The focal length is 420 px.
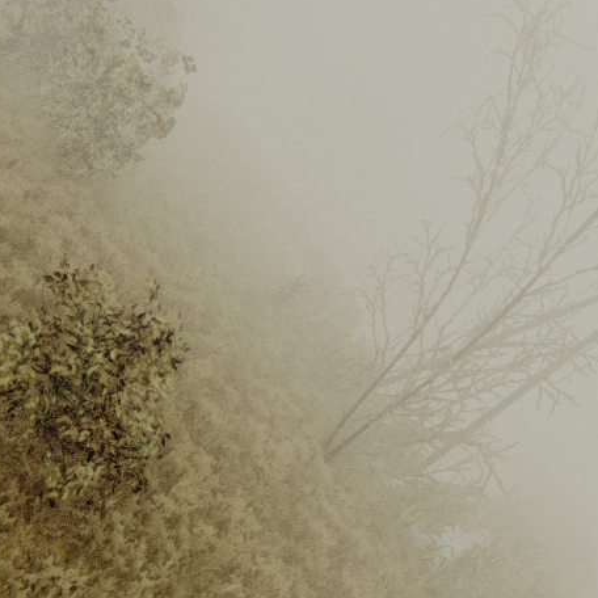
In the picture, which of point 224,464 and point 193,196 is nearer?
point 224,464

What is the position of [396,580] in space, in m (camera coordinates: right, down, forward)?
(1.88, 5.56, 8.42)

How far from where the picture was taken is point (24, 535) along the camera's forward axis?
4225 mm

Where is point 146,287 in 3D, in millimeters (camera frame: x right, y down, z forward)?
(-1798, -127, 4744)

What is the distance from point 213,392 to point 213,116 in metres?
32.6

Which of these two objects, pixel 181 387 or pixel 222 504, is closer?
pixel 222 504

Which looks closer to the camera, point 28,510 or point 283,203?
point 28,510

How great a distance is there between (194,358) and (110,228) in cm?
397

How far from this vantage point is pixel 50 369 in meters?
4.04

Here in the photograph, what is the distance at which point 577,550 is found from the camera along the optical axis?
20.5 m

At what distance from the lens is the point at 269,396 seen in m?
9.99

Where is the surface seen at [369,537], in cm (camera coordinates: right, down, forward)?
(158, 557, 990)

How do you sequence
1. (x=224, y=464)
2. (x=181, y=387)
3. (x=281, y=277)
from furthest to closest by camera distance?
(x=281, y=277) → (x=181, y=387) → (x=224, y=464)

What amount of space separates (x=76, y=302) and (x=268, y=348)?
26.8 feet

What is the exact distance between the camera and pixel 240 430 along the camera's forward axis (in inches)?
340

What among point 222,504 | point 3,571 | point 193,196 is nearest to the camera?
point 3,571

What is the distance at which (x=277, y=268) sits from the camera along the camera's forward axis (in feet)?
63.8

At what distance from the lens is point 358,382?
14.3 m

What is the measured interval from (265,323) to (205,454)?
6.90m

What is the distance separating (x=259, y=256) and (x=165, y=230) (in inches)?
266

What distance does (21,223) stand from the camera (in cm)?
720

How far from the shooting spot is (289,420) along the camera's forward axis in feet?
34.7
